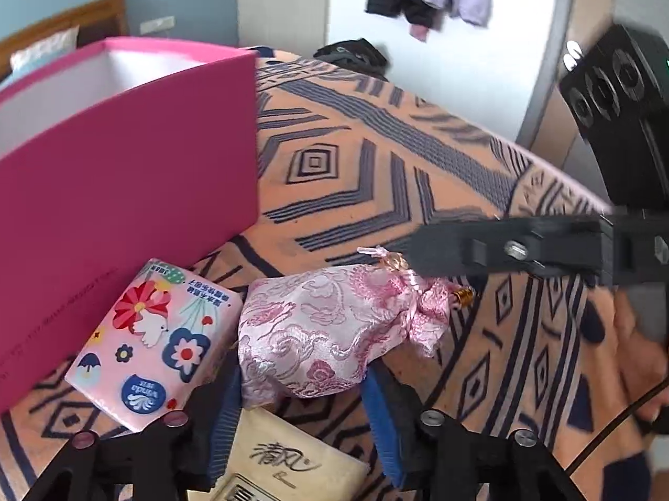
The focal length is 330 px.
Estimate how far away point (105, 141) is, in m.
0.100
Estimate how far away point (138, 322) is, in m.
0.127
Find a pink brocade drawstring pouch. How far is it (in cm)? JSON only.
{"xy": [313, 331], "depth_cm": 10.8}
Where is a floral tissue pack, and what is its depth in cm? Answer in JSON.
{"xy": [151, 342], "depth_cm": 12.2}
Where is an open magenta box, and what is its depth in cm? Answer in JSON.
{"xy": [83, 221], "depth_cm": 11.2}
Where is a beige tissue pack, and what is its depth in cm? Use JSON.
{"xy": [271, 499], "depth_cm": 9.1}
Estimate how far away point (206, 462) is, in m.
0.063
